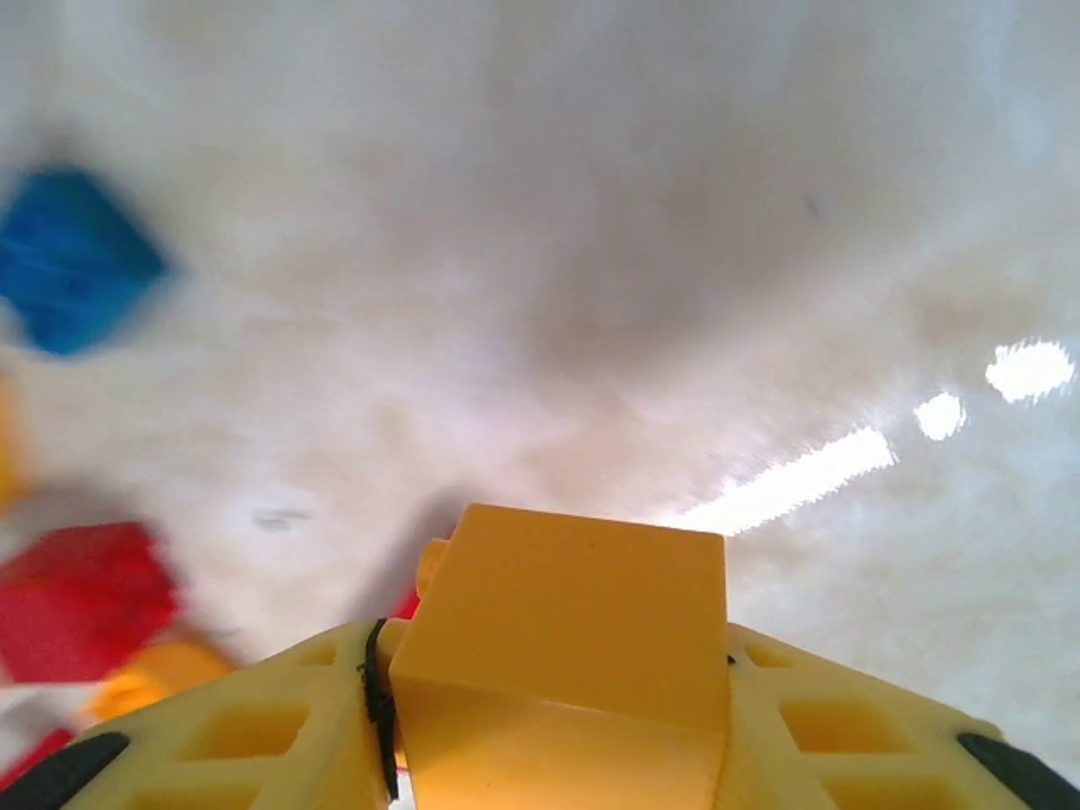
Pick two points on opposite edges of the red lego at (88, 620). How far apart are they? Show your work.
Physical size ≈ 4.3 cm
Edges: (88, 527), (88, 680)
Size in pixels = 680 - 527 = 153 px
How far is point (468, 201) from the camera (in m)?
0.138
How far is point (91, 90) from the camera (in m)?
0.146
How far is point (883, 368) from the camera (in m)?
0.134
